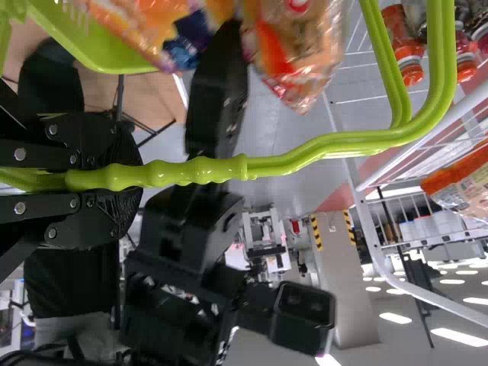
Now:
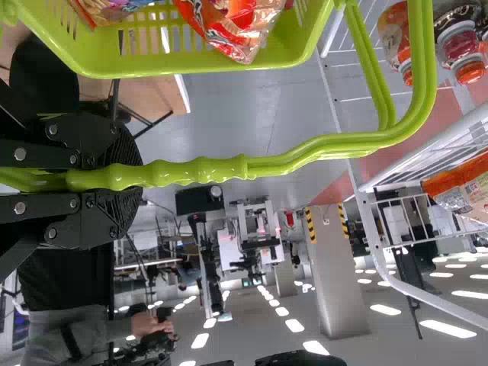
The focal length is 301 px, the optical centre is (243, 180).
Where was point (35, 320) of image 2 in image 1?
[41, 328]
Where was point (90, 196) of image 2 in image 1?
on the gripper
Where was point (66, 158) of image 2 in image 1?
on the gripper
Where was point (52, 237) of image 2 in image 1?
on the gripper
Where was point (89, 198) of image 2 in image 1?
on the gripper
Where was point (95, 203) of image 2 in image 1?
on the gripper
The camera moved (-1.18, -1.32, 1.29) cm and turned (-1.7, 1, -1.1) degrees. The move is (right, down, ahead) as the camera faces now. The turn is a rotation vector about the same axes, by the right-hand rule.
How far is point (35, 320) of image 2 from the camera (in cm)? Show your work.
Match in image 1: (41, 328)
Lens distortion: small
Corrected for the turn = (41, 328) rotated by (1.7, -1, 1.1) degrees = (33, 315)
Disparity in y = 315 − 320 = -5 px, too small to triangulate
Depth ≈ 115.0 cm
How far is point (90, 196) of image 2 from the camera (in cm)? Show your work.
Match in image 1: it moves with the camera, so can't triangulate
Depth ≈ 15.2 cm
